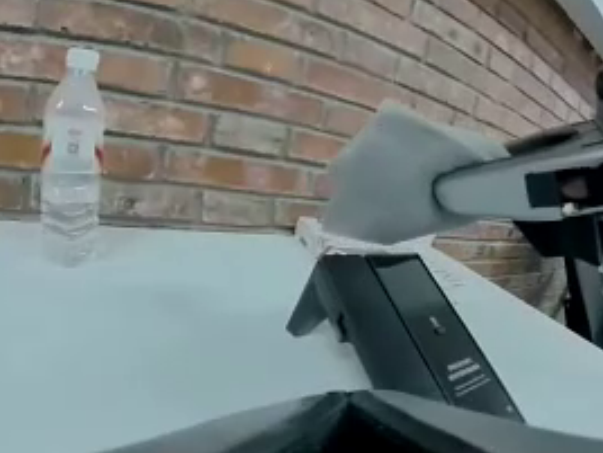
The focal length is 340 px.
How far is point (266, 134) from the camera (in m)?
0.515
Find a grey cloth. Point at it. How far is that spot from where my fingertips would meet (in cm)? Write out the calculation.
Where the fingertips would meet: pixel (365, 385), depth ≈ 11.0 cm
Grey cloth: pixel (385, 176), depth ≈ 22.2 cm
Ahead = object depth - fingertip depth = 22.2 - 11.0 = 11.2 cm
Right of the fingertips ≈ 2.1 cm
Down from the fingertips ≈ -8.8 cm
Total distance = √(ahead² + right² + down²) = √(11.2² + 2.1² + (-8.8)²) = 14.4 cm
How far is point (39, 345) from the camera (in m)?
0.209
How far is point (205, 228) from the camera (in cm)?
51.7
